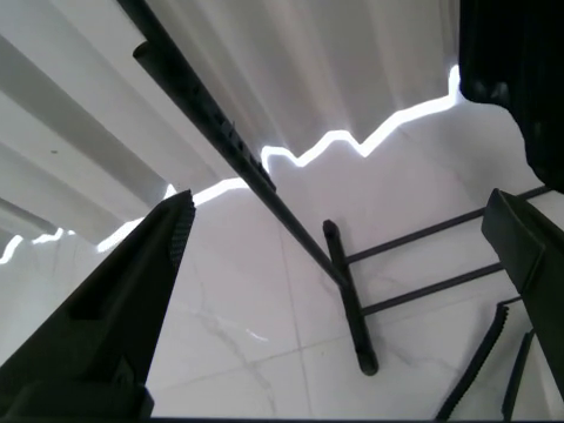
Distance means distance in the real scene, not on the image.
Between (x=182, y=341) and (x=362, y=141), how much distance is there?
0.747 m

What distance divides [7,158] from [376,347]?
1.071 metres

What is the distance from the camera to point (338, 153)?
1.121 meters

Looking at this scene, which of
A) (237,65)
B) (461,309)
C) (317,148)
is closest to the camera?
(461,309)

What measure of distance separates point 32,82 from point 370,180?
2.780 ft

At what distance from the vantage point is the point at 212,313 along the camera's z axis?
1028mm

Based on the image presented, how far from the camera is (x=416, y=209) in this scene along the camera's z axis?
94.8 centimetres

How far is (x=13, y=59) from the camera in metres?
0.853

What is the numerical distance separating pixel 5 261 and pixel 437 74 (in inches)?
63.27

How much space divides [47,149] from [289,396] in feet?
2.896

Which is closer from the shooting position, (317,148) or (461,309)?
(461,309)

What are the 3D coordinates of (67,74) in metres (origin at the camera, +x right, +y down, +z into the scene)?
(-0.484, -0.311, 0.897)

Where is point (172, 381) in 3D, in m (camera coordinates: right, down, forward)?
(-0.275, 0.430, 0.977)

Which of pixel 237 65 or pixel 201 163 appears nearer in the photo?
pixel 237 65

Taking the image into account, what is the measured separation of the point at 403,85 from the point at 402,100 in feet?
0.157

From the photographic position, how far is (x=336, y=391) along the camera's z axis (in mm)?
818

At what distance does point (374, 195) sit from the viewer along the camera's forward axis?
101.3 cm

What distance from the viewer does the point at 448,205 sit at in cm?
92.2

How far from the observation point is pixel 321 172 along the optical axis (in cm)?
111.6

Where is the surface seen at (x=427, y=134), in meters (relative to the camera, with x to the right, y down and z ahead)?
(0.407, -0.214, 1.039)

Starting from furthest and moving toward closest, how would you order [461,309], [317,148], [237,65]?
[317,148] → [237,65] → [461,309]

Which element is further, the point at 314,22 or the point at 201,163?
the point at 201,163

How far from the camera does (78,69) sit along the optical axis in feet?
2.913
